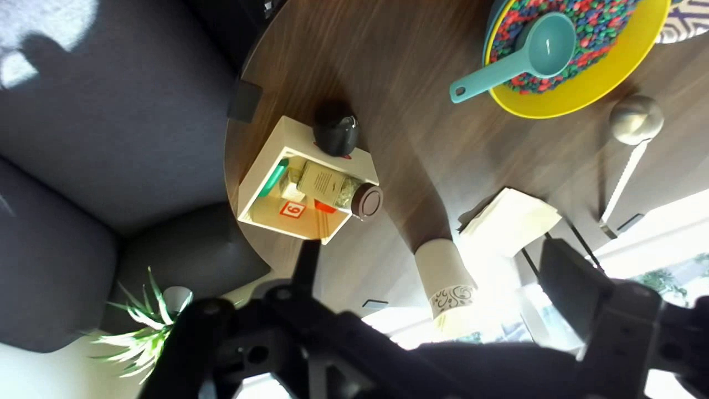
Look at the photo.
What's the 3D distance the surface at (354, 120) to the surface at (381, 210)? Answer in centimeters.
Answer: ~22.0 centimeters
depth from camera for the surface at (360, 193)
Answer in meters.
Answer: ~0.456 meters
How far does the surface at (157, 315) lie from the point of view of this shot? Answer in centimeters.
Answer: ~139.3 centimeters
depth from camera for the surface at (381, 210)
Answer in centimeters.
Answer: ~63.8 centimeters
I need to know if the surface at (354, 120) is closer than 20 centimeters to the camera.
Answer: No
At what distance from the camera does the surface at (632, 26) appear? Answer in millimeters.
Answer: ~427 millimeters
